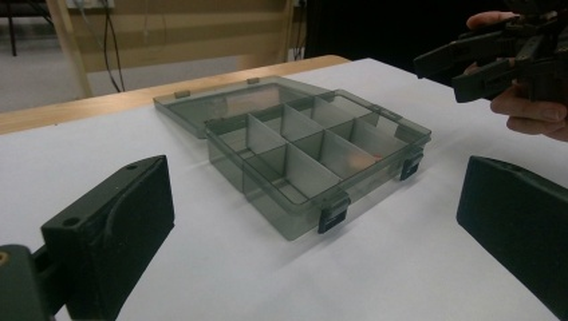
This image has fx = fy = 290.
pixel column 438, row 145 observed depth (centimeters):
36
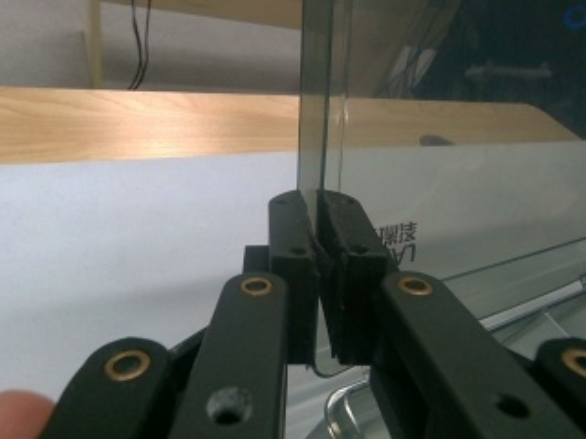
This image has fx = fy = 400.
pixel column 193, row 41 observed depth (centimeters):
189
